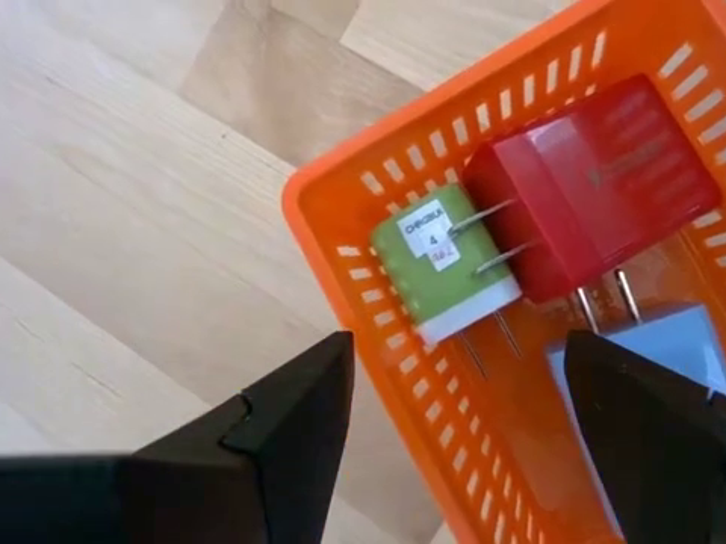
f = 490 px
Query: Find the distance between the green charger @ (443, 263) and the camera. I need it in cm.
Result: Roughly 13.7 cm.
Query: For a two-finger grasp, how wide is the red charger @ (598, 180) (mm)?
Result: It measures about 58 mm.
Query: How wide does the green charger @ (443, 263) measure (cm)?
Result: I'd estimate 3.0 cm.
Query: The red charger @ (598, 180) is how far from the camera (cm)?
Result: The camera is 12.9 cm from the red charger @ (598, 180).
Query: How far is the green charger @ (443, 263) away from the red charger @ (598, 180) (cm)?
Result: I get 4.6 cm.
